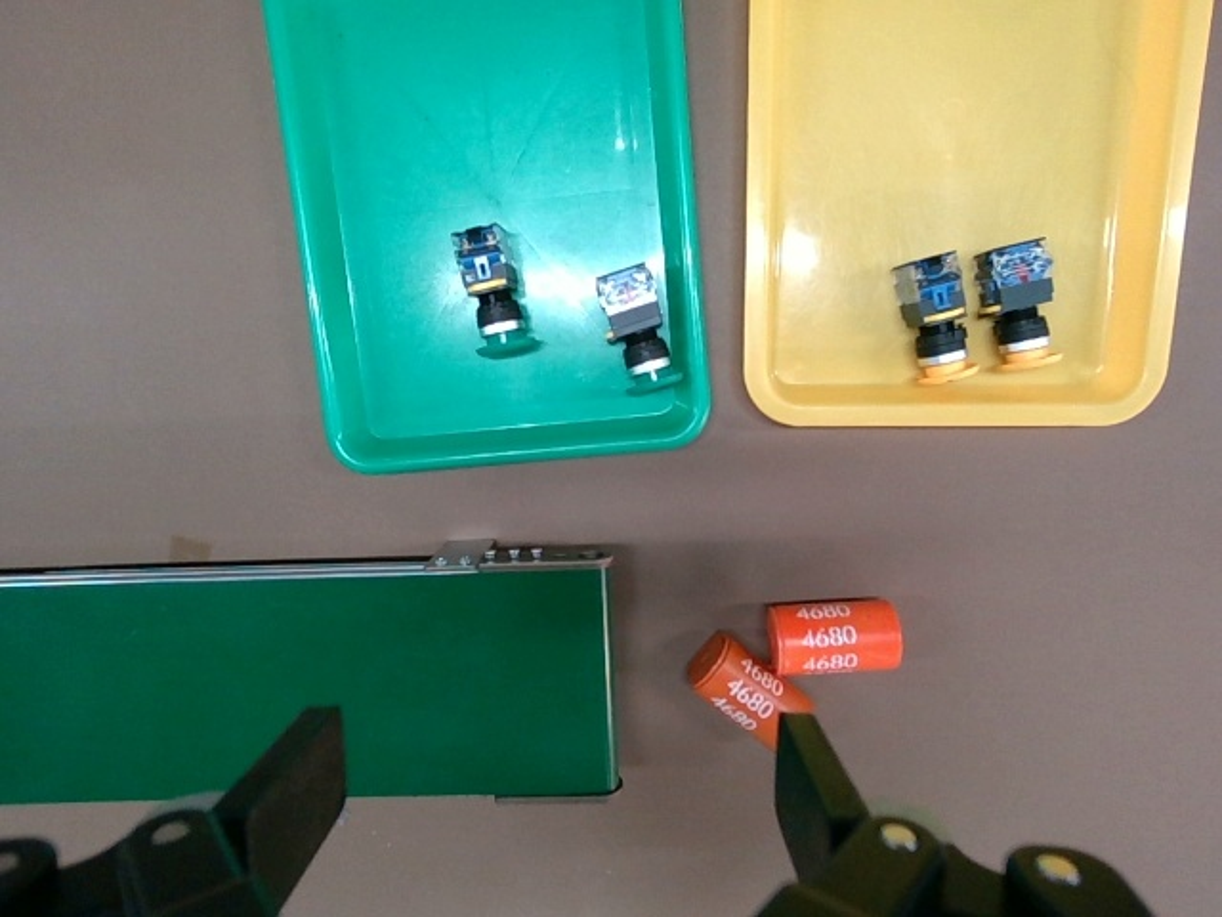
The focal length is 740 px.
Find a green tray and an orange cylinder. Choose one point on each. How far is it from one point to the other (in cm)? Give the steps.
Green tray: pixel (527, 115), depth ~ 47.4 cm
Orange cylinder: pixel (728, 677), depth ~ 48.9 cm
Offset in the image plane ~ 38.8 cm
Depth offset = 48.9 - 47.4 = 1.5 cm
Total distance = sqrt(offset in the image plane**2 + depth offset**2) = sqrt(38.8**2 + 1.5**2) = 38.8 cm
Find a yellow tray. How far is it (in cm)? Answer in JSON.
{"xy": [923, 128], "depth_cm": 46.5}
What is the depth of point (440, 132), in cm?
47.7
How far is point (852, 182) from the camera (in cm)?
47.2
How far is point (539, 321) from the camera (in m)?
0.494
